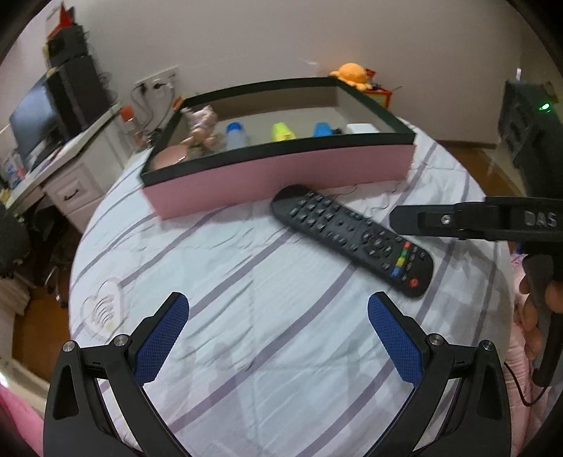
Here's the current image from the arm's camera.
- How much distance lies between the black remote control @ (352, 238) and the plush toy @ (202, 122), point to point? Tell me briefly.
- They're about 232mm apart.
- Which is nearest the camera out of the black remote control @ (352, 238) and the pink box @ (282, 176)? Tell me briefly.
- I'd say the black remote control.
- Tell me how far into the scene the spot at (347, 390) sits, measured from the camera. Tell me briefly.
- Close to 101mm.
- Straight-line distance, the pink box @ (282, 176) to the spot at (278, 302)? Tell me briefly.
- 111mm
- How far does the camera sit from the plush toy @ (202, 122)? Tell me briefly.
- Roughly 248mm.
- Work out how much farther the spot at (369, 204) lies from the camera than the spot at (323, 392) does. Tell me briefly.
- My estimate is 90mm.
